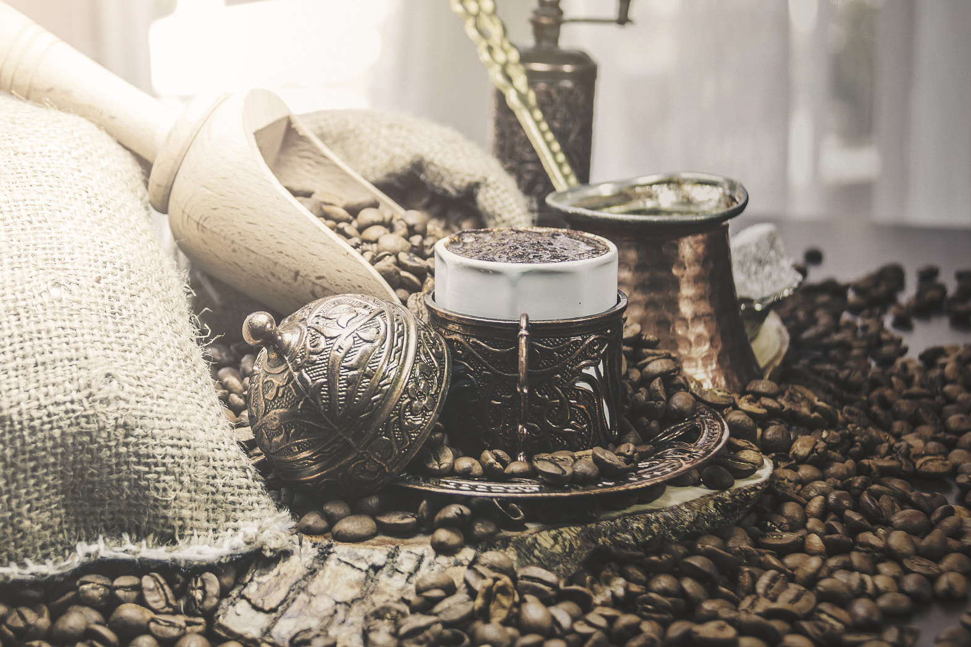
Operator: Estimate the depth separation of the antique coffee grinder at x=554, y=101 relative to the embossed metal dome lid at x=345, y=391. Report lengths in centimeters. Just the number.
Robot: 17.7
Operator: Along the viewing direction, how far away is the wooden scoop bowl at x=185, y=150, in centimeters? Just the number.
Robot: 42.8
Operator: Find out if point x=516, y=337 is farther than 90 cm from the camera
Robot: no
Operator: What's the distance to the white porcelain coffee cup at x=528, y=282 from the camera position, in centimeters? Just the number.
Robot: 34.4
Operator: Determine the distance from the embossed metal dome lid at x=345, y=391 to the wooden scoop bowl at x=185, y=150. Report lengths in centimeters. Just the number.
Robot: 13.4
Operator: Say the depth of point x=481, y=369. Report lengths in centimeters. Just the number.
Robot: 35.6
